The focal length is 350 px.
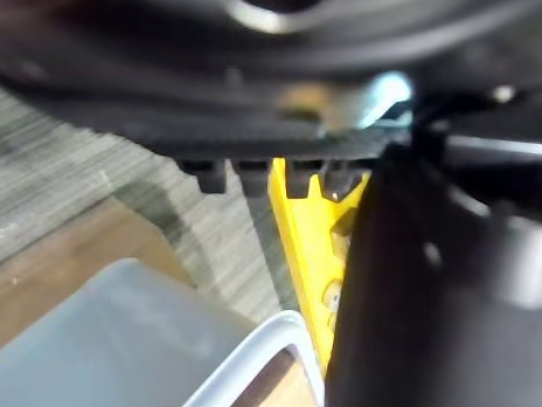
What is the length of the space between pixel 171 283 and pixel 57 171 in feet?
1.322

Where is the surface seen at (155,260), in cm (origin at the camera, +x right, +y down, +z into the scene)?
(-18.8, 9.4, 57.9)

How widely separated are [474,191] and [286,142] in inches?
1.38

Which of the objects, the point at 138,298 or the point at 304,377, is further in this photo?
the point at 138,298

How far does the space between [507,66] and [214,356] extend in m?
0.346

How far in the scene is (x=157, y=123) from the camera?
6.1cm

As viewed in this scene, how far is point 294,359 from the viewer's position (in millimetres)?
360

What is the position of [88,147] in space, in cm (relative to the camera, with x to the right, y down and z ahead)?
(-36.3, -10.8, 72.7)

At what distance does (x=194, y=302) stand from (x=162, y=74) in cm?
39.1

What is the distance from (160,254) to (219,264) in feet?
1.678

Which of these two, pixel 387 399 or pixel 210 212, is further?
pixel 210 212

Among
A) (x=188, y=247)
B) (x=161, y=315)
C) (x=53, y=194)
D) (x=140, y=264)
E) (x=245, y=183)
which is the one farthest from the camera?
(x=188, y=247)

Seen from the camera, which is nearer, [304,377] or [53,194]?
[304,377]

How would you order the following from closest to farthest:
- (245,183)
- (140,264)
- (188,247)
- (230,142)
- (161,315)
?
1. (230,142)
2. (245,183)
3. (161,315)
4. (140,264)
5. (188,247)

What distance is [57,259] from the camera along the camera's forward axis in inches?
24.09

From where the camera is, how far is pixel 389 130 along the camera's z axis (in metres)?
0.061

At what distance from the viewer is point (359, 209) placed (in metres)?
0.063

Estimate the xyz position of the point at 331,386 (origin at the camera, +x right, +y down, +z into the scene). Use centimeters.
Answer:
(1.2, 3.6, 6.6)

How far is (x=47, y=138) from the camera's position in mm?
675

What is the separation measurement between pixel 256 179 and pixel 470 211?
0.078 meters

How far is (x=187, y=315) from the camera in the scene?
1.300 ft

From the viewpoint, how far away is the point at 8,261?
654 millimetres

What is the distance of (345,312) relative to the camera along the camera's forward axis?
2.47 inches
